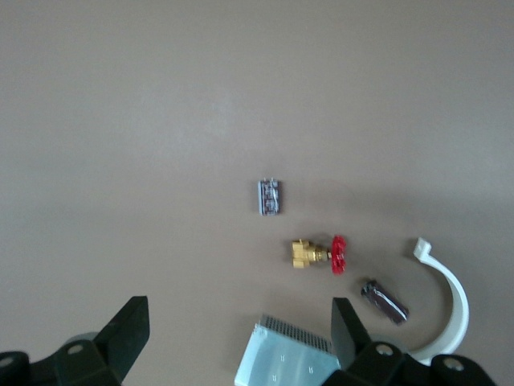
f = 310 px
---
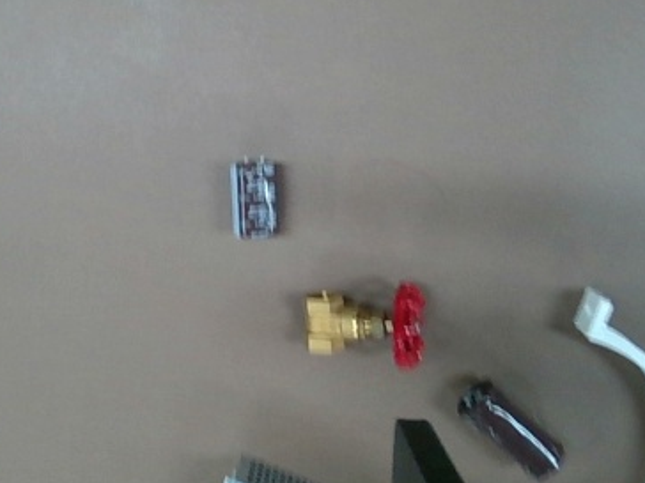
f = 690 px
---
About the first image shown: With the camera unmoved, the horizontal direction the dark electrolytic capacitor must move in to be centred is left.
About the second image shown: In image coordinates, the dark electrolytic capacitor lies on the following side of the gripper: right.
